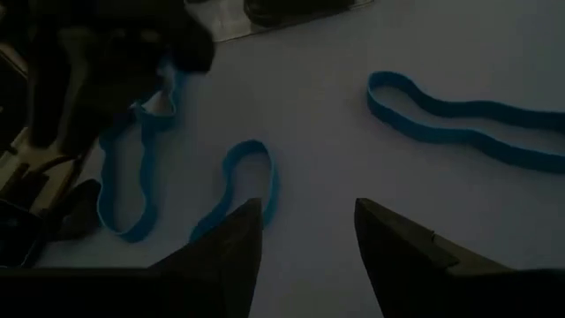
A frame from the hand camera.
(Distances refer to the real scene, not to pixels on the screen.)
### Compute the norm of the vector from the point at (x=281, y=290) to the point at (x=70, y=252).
Roughly 0.173m.

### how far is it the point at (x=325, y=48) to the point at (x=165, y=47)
Somewhere around 0.181m.

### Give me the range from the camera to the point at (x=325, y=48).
I'd say 0.313m.

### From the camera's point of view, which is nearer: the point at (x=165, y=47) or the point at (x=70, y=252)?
The point at (x=165, y=47), it seems.

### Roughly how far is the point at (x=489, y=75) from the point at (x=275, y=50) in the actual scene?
The distance is about 0.213m.

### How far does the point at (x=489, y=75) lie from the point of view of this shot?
Roughly 0.236m.

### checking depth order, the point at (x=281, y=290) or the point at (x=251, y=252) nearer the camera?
The point at (x=251, y=252), it seems.

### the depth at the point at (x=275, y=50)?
0.334m from the camera.

